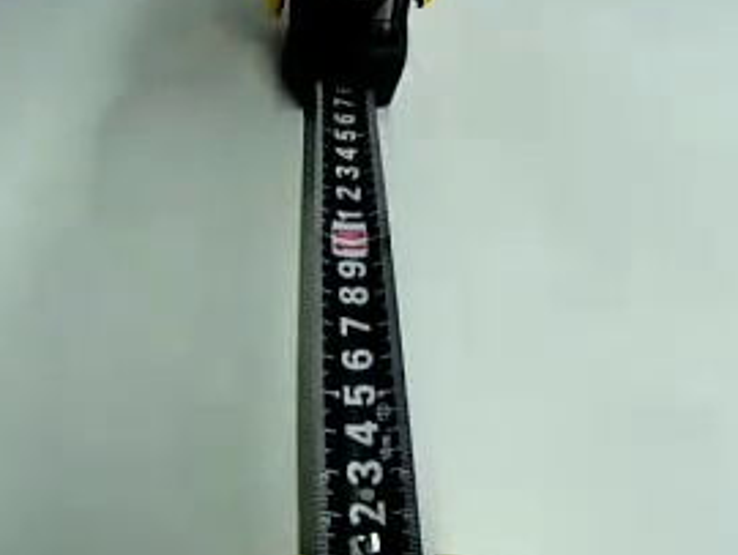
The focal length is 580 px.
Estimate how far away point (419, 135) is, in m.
0.222
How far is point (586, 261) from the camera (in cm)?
18.9
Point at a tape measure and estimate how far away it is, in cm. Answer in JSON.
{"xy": [364, 542], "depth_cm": 11.6}
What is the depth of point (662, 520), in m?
0.137
